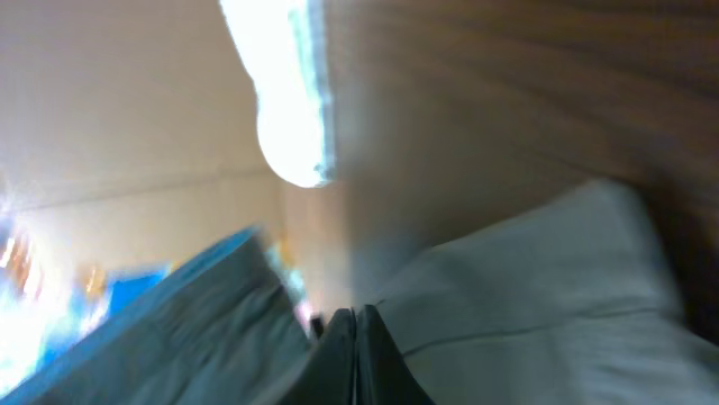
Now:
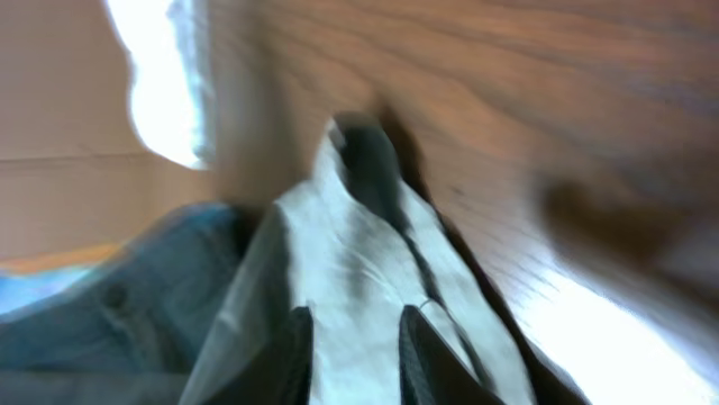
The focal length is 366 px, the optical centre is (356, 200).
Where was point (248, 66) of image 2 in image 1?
[377, 83]
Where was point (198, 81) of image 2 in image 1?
[319, 98]
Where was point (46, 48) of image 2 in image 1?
[188, 75]
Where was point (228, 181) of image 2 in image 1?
[353, 206]
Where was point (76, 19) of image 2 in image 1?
[210, 44]
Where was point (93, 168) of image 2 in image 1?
[227, 179]
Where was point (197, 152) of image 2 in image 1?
[319, 172]
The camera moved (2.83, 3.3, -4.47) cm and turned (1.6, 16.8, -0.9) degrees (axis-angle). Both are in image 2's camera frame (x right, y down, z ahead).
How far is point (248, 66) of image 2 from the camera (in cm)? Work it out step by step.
In image 1: (377, 83)
Lens distortion: small
With the camera's turn undone = (377, 83) rotated by (-1.6, -16.8, 0.9) degrees = (270, 91)
Parallax in y = 91 − 66 = 25 px
Pixels from centre = 91 − 200 = -109 px
Depth = (focal length × move down − pixels from centre × move ahead) ÷ parallax = (366 × 3.3 − (-109) × (-4.47)) ÷ 25 = (1207.8 − 487.23) ÷ 25 = 720.57 ÷ 25 = 28.8 cm
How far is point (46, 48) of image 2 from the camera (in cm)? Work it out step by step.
In image 1: (188, 75)
Lens distortion: small
With the camera's turn undone = (188, 75) rotated by (-1.6, -16.8, 0.9) degrees = (38, 57)
Parallax in y = 57 − 48 = 9 px, too small to triangulate
Depth by eye ≈ 63.6 cm
